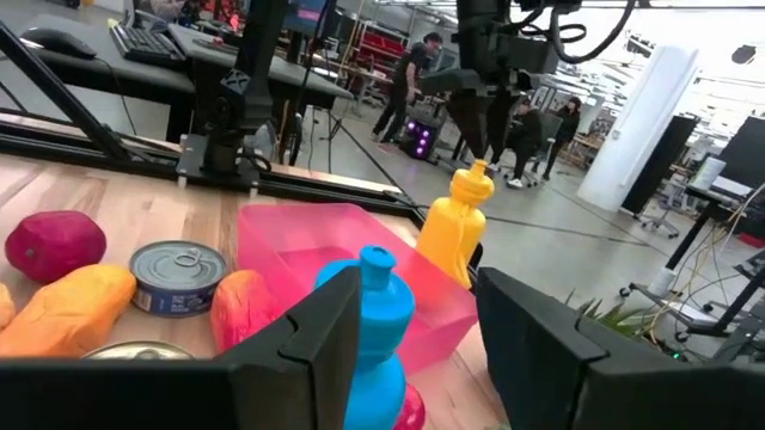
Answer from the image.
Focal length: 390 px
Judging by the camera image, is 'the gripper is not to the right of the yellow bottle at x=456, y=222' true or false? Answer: true
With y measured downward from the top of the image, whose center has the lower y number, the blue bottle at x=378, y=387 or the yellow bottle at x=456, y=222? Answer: the yellow bottle
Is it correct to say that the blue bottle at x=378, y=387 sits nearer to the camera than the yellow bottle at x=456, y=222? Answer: yes
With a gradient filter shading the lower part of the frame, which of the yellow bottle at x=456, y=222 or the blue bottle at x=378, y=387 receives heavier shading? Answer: the blue bottle
